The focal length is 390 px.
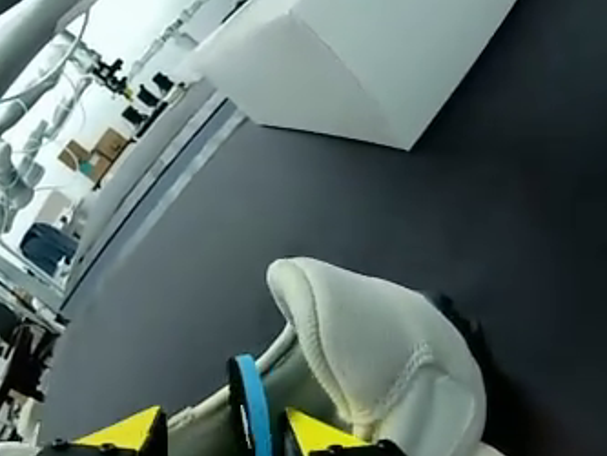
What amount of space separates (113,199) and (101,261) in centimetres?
53.1

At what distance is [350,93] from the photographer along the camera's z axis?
28.4cm

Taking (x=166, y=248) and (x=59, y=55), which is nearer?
(x=166, y=248)

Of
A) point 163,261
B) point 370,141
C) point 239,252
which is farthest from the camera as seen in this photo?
point 163,261

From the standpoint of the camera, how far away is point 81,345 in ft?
1.969

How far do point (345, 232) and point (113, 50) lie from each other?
432.4 centimetres

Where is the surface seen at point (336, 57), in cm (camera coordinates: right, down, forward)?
(2.7, -11.7, 24.6)

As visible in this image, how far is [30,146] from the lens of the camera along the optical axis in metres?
1.696

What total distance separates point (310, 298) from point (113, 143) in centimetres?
436.9

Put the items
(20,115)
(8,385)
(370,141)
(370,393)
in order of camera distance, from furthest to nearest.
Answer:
(8,385) > (20,115) > (370,141) > (370,393)

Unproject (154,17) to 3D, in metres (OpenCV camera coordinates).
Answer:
(-1.534, -2.438, 3.625)

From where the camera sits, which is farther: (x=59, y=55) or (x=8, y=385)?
(x=8, y=385)

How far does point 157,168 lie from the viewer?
109.5 centimetres

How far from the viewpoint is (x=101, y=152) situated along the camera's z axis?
3779 mm

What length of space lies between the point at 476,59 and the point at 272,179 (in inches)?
10.29

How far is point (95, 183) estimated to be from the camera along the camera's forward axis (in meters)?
3.909

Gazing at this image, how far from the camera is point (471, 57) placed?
11.75 inches

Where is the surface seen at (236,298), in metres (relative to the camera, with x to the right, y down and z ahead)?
(-0.060, 0.063, 0.337)

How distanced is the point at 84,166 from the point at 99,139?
35.1 cm

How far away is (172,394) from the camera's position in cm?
30.7

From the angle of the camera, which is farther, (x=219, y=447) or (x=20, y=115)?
(x=20, y=115)

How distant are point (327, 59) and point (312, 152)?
0.165 meters

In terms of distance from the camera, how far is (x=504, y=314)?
6.56 inches
